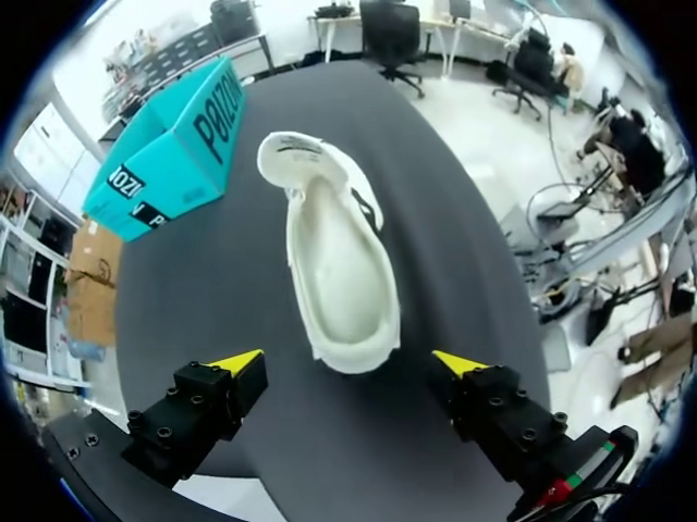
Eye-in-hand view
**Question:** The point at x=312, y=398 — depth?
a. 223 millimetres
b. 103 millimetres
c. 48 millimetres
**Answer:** a.

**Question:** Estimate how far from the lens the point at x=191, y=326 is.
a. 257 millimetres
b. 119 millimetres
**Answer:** a.

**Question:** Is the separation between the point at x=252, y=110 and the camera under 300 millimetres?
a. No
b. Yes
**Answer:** a.

